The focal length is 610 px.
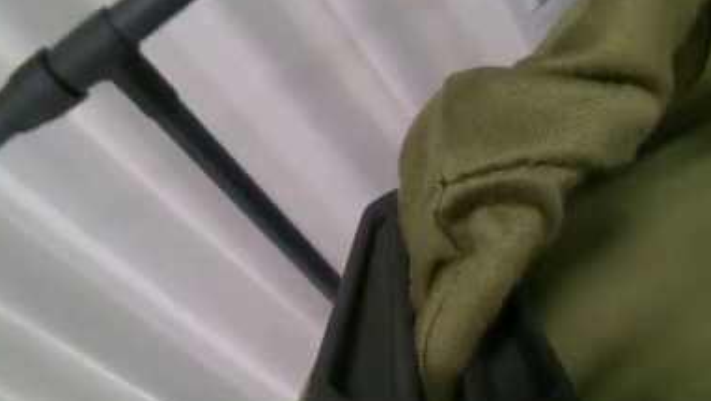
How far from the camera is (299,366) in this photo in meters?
1.34

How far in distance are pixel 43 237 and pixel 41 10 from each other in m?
0.38

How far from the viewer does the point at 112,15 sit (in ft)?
1.10

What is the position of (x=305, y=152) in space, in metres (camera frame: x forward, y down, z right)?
(1.094, -0.085, -0.093)

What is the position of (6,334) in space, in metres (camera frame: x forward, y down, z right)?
(1.101, 0.248, -0.644)

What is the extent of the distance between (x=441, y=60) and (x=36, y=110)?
2.676 ft

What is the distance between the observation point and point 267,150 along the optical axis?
1.07m

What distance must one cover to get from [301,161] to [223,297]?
32.2 centimetres

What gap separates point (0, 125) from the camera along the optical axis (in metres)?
0.34

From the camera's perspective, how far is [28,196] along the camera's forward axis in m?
0.99

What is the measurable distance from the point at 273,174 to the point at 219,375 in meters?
0.50

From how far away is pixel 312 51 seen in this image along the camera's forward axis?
100.1 cm

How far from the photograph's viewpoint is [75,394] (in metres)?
1.22

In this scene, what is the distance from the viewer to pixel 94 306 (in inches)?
44.20

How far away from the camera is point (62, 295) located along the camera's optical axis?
43.00 inches

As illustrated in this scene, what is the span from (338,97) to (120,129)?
1.182 feet

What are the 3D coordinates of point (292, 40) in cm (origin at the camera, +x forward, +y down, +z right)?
(98.5, -25.6, -10.4)

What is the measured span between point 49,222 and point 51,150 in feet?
0.45

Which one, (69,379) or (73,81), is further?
(69,379)
